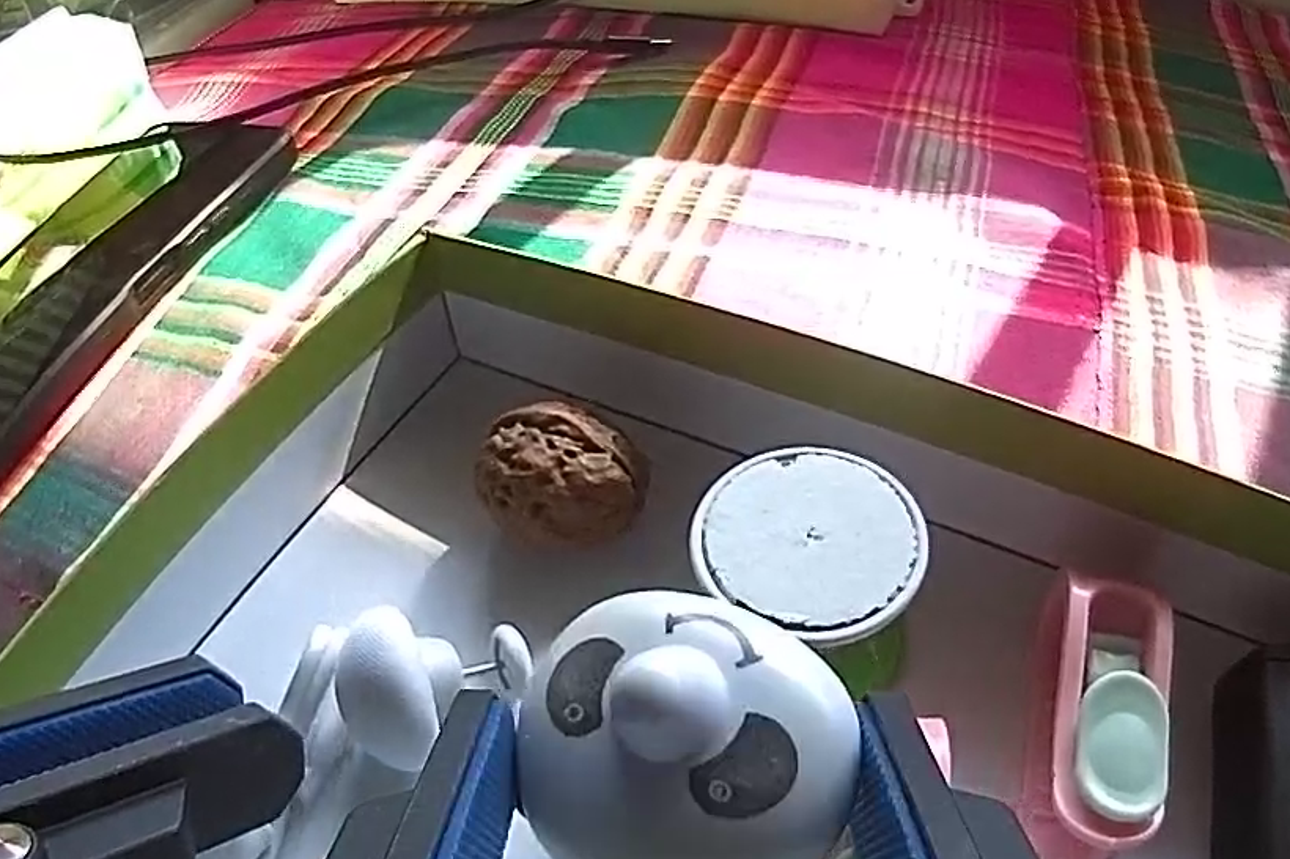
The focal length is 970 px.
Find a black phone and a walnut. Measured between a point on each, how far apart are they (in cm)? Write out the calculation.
Black phone: at (81, 348), depth ≈ 21.9 cm
Walnut: at (563, 471), depth ≈ 16.1 cm
Gap across the image ≈ 14.0 cm
Depth gap = 21.9 - 16.1 = 5.8 cm
Straight-line distance = √(gap across the image² + depth gap²) = √(14.0² + 5.8²) = 15.2 cm
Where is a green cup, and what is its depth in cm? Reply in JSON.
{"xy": [807, 545], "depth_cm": 13.6}
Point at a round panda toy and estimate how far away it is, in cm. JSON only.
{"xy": [686, 773], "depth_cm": 10.6}
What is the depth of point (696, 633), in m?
0.12
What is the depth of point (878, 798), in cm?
10.0
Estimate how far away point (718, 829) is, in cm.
10.4
